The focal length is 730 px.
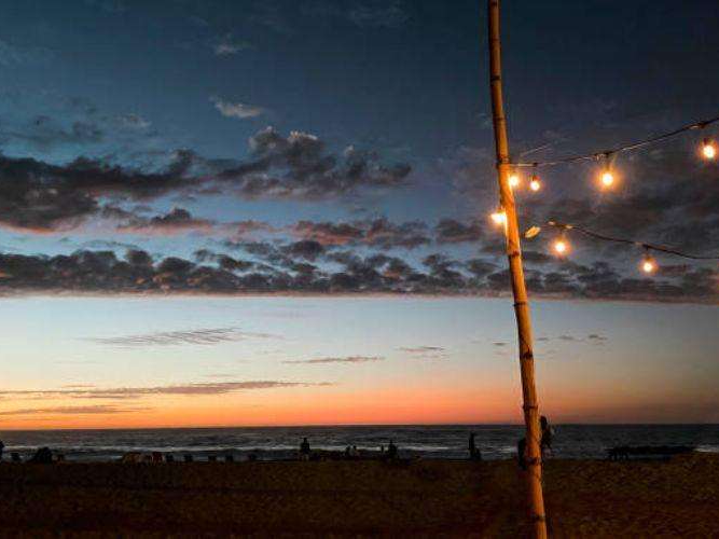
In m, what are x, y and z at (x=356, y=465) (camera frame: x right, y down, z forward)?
(-0.12, 7.42, 27.74)

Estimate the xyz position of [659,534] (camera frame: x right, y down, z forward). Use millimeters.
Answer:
(6216, 5488, 15199)

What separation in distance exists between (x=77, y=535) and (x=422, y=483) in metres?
11.1

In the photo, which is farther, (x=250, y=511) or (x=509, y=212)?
(x=250, y=511)

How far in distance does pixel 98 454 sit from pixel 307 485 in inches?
2057

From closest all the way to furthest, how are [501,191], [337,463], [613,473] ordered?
[501,191] → [613,473] → [337,463]

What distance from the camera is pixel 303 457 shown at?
129 feet

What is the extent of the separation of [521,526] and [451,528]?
5.08 feet

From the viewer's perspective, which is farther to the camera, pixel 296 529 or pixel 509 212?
pixel 296 529

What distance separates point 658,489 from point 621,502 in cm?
281

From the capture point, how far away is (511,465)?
27806mm

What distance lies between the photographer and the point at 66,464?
1243 inches

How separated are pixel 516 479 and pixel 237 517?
972 cm

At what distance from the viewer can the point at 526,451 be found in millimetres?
6839

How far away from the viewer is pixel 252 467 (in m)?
28.4

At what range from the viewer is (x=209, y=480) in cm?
2539

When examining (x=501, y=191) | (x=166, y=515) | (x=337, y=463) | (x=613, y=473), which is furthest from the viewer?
(x=337, y=463)

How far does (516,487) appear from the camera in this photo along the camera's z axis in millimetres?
21908

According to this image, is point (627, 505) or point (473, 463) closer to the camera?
point (627, 505)

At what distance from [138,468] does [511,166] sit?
25.6 m

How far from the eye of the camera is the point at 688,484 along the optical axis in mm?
21942

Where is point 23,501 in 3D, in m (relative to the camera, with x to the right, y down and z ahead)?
(-9.70, 6.69, 21.00)

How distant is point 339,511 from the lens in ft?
62.2
